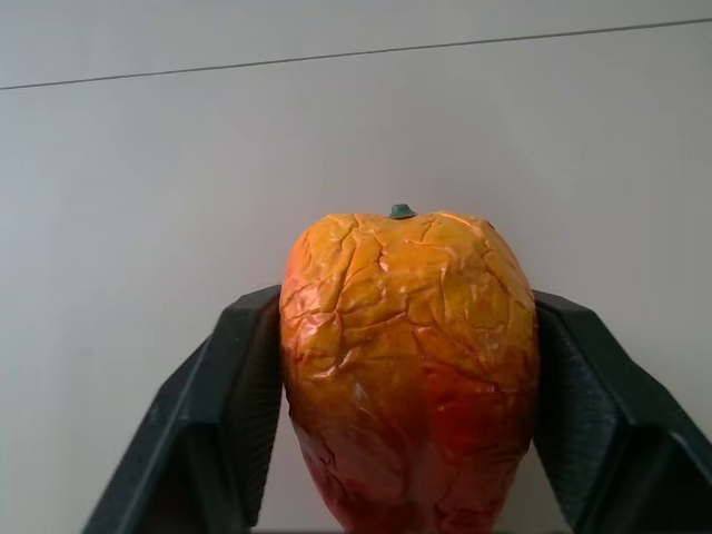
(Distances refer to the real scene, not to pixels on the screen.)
Question: distance from pixel column 391, row 403 to pixel column 596, row 365? A rough figure will do.
Answer: 0.03 meters

Question: Find the distance between pixel column 403, row 493 and the camera. A rough figure will do.
Answer: 0.07 meters

Question: Depth reading at pixel column 482, row 304? A rough figure will do.
Answer: 0.07 meters

Question: Measure the straight-line distance from pixel column 482, row 304 to pixel column 419, row 511. A rough figure will do.
Answer: 0.04 meters

Question: In this picture, how far from the camera is pixel column 414, row 50? A rough figure will do.
Answer: 0.17 meters

